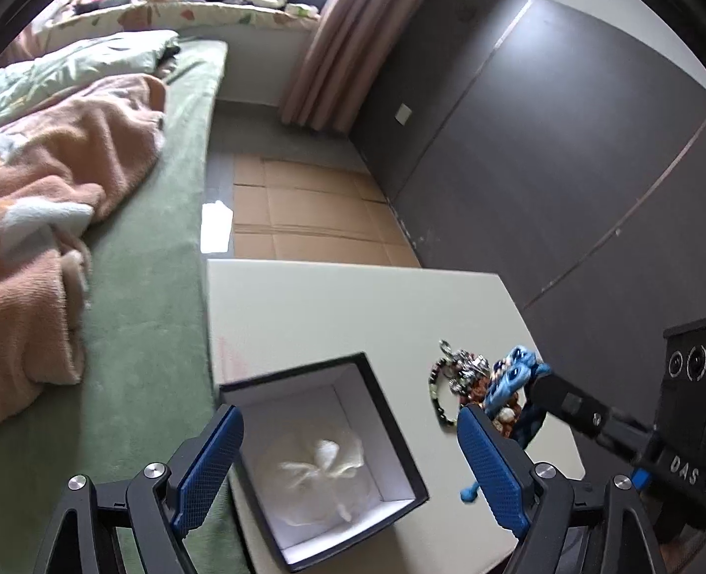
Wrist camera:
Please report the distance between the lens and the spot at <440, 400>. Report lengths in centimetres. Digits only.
28.8
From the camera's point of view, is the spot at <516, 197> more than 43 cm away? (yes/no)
yes
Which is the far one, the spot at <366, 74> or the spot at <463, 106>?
spot at <366, 74>
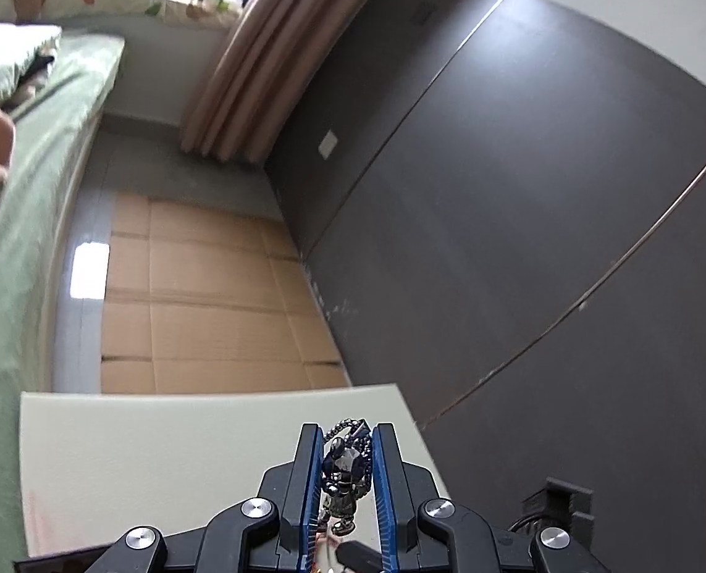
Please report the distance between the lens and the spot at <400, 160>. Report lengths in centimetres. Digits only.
107.1
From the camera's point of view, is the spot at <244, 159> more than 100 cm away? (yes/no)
yes
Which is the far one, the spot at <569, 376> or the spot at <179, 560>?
spot at <569, 376>
